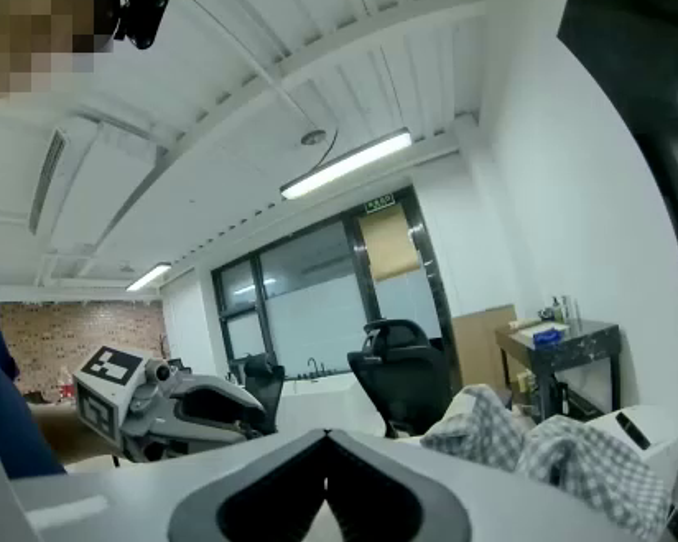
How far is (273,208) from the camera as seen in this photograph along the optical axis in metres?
3.289

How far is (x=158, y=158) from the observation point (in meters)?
1.816

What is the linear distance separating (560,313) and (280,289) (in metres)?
3.303

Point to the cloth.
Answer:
[543, 450]

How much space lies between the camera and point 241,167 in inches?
92.32

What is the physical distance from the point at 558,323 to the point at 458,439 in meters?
1.817

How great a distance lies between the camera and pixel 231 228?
350.4 centimetres

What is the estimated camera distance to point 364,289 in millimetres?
3121

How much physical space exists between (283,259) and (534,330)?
10.422ft

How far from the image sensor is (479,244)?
93.52 inches

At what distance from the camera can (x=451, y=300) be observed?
8.004ft

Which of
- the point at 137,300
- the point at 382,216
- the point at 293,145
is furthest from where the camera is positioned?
the point at 137,300

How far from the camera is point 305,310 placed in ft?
11.260

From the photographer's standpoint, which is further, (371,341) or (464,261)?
(464,261)

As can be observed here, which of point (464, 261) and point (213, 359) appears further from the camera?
point (213, 359)

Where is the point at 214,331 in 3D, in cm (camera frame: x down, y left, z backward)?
(97.6, 208.0, -378.1)

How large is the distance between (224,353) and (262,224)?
223.5 cm

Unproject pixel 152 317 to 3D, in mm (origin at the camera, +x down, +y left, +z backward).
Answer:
(786, 3595, -4026)
